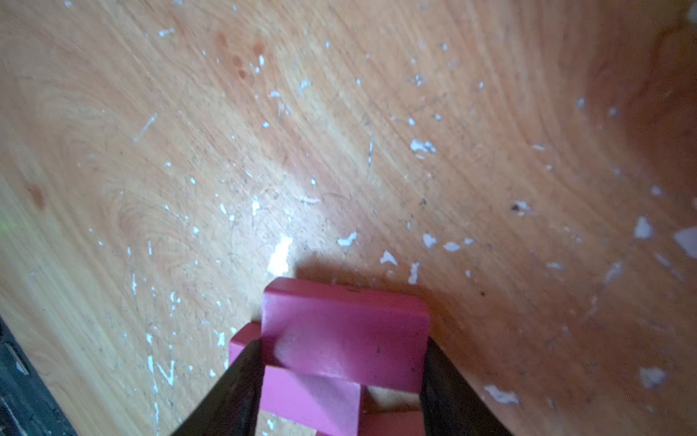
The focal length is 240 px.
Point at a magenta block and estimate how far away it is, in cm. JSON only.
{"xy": [349, 333], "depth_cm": 8.6}
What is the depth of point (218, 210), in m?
0.123
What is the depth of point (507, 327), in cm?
9.2
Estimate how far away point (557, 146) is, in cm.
8.0
